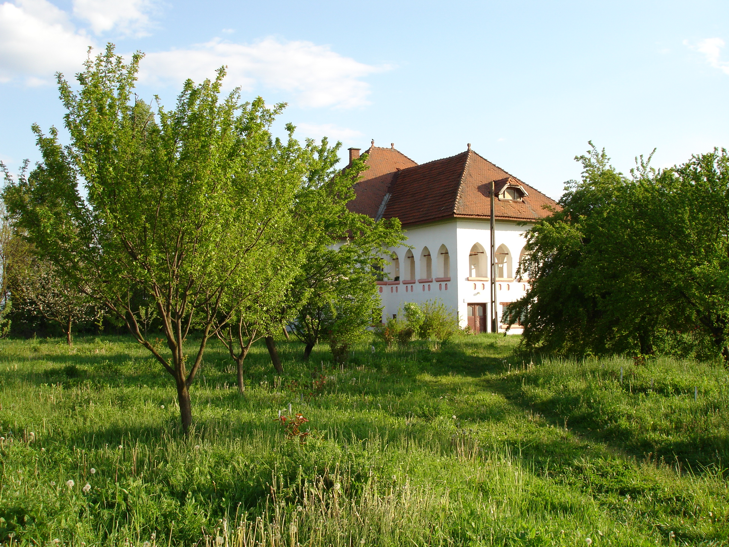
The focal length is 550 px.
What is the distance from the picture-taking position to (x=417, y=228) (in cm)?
3191

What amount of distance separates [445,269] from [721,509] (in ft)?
87.6

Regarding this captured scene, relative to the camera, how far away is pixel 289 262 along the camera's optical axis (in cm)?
928

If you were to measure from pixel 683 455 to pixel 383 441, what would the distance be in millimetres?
4529

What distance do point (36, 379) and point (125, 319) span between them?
6.95 m

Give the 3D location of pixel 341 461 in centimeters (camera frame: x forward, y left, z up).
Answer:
(594, 25, -202)

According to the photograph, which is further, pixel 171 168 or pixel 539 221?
pixel 539 221

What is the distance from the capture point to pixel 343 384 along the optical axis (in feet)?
42.5

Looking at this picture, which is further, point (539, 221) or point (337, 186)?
point (539, 221)

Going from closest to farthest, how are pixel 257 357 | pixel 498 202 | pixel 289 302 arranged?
pixel 289 302
pixel 257 357
pixel 498 202

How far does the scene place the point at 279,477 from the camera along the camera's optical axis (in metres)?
5.66

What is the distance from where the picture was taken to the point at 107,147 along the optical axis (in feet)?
22.9

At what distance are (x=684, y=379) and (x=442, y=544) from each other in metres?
9.12

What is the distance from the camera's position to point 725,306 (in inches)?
445

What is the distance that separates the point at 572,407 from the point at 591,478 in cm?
405

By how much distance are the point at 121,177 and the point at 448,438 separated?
18.9 feet

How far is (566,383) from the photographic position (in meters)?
12.6

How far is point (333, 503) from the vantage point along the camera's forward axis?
5.14 m

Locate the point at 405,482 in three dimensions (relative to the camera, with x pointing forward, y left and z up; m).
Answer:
(5.61, -0.41, -2.12)

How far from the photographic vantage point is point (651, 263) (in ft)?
42.2

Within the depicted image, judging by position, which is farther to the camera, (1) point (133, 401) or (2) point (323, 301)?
(2) point (323, 301)

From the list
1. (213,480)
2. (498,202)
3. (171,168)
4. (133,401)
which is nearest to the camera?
(213,480)

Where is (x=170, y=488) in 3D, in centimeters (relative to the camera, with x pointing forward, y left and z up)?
(552, 194, -214)
